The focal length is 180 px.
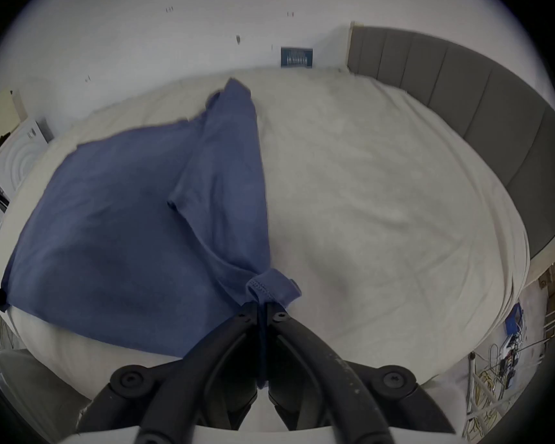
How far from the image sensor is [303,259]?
5.89 inches

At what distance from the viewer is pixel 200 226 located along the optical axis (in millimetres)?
152

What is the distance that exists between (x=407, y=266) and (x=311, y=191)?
12.7cm

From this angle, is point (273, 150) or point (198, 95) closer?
point (273, 150)

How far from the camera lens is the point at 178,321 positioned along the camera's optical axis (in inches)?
4.64

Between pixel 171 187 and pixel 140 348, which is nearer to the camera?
pixel 140 348

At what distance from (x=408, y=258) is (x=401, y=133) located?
10.71 inches

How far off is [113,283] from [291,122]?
33.1 centimetres

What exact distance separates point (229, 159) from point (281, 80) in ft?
1.497

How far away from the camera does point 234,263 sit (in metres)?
0.137

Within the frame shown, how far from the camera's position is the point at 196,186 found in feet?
0.572

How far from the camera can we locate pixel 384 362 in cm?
10.0

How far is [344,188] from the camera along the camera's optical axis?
0.648 feet

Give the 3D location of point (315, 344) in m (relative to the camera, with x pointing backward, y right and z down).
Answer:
(-0.064, 0.016, 0.050)

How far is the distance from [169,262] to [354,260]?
16.5 cm

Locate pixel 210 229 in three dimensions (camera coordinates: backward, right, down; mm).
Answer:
(-153, -58, 6)

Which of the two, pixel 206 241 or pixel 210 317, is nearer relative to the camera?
pixel 210 317

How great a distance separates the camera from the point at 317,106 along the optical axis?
0.319m

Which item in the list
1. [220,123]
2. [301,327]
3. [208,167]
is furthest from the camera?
[220,123]

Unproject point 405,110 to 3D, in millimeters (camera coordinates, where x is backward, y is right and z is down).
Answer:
(-342, 337, -285)

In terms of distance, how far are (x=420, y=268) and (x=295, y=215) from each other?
13.8 cm

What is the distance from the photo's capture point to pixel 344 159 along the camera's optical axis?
0.228 metres

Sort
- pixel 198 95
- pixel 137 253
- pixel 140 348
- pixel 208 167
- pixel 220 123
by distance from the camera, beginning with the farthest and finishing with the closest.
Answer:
1. pixel 198 95
2. pixel 220 123
3. pixel 208 167
4. pixel 137 253
5. pixel 140 348
